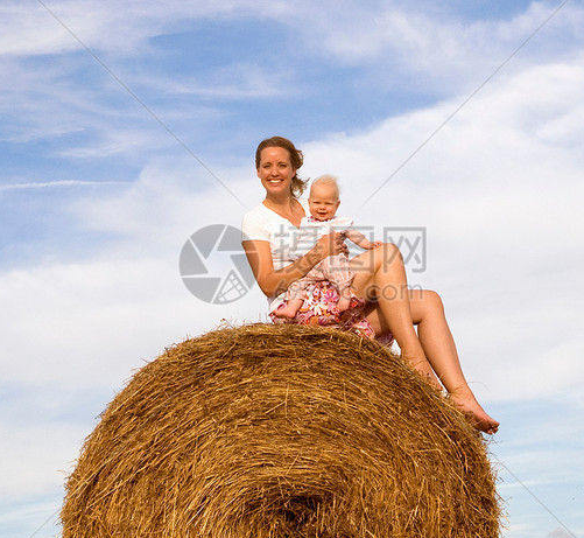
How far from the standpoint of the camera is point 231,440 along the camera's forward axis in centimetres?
510

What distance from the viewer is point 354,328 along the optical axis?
5.33 m

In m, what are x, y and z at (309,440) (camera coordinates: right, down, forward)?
(0.09, 0.83, 5.07)

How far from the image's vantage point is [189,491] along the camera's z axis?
200 inches

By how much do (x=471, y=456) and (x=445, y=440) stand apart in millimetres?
158

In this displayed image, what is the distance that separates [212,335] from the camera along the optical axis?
16.9 feet

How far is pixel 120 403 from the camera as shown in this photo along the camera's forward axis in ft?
17.0

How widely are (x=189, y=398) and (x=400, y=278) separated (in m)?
1.22

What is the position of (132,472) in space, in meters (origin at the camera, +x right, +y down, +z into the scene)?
(-0.78, 0.99, 5.11)

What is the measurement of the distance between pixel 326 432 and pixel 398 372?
45cm

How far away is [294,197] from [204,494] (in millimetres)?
1965

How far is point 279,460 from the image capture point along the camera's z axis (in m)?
5.06

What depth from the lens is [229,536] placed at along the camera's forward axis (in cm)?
507

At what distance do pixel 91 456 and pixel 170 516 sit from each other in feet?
1.62

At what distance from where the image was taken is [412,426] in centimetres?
502

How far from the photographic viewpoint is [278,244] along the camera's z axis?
5.72 m

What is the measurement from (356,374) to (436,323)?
1.91 feet

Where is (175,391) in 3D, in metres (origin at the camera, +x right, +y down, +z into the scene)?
(-0.57, 0.61, 5.15)
